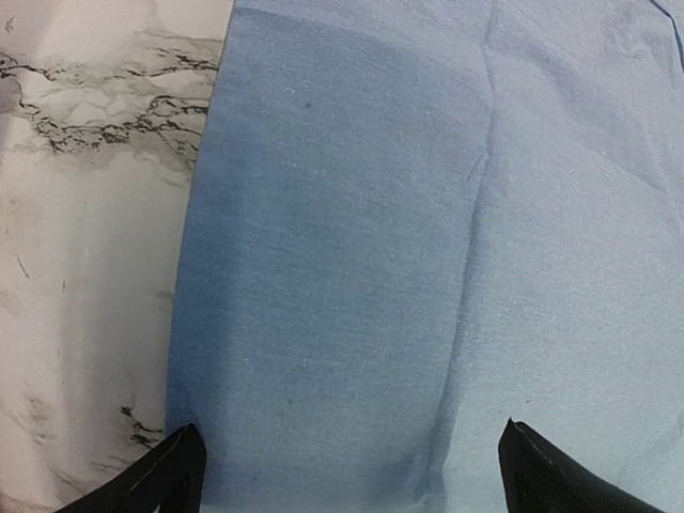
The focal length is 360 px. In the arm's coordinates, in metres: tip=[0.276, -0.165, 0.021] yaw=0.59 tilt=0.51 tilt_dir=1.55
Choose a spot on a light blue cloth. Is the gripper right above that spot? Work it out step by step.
Light blue cloth: pixel (433, 227)
Spot straight below the gripper: (339, 431)
Offset right in the image: about 0.033 m
Offset up in the image: about 0.064 m
Image right, in the arm's axes = (cos(yaw), sin(yaw)) = (cos(0.59), sin(0.59)) = (0.831, 0.556)
Image up, in the arm's axes = (-sin(yaw), cos(yaw)) = (-0.556, 0.831)
Move = offset right * image right + offset up * image up = 0.033 * (0.831, 0.556) + 0.064 * (-0.556, 0.831) = (-0.008, 0.072) m
Goal = tip + move = (0.276, -0.165) + (-0.008, 0.072) = (0.268, -0.093) m
Distance to move = sqrt((-0.008)^2 + 0.072^2) = 0.072 m
Lined up (within 0.02 m)? 0.072 >= 0.02, so no
